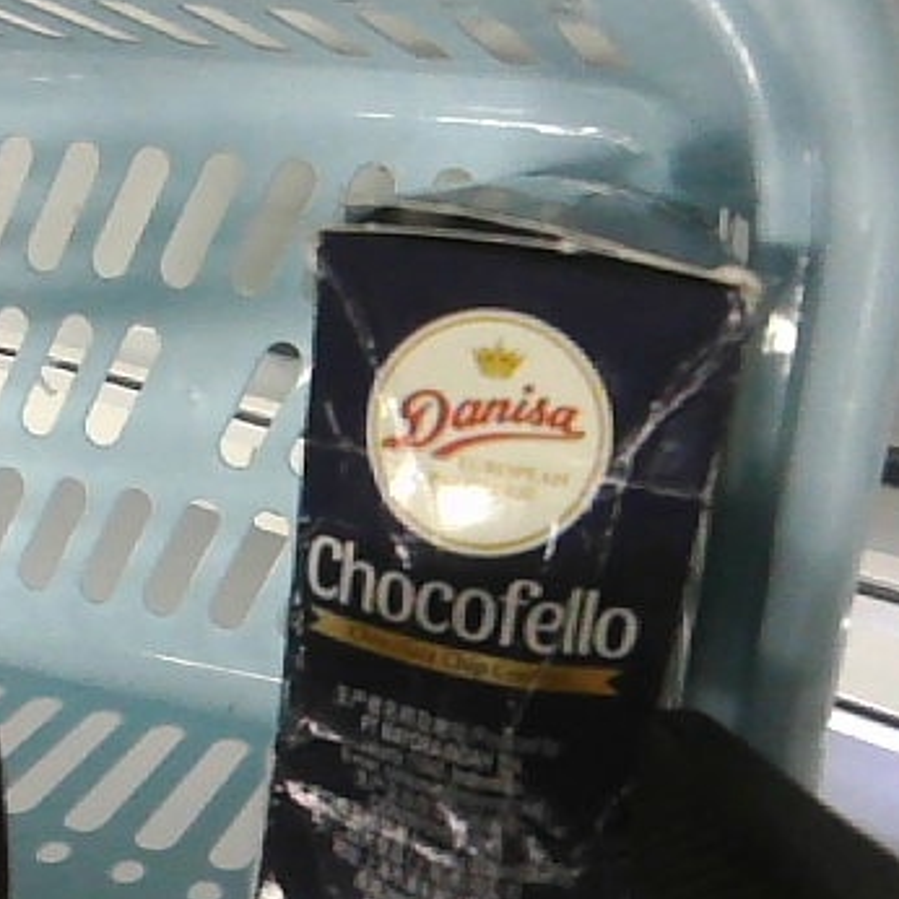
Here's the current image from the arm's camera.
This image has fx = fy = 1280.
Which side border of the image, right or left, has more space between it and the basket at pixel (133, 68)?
Right
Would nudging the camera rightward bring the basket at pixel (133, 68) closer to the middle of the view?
No
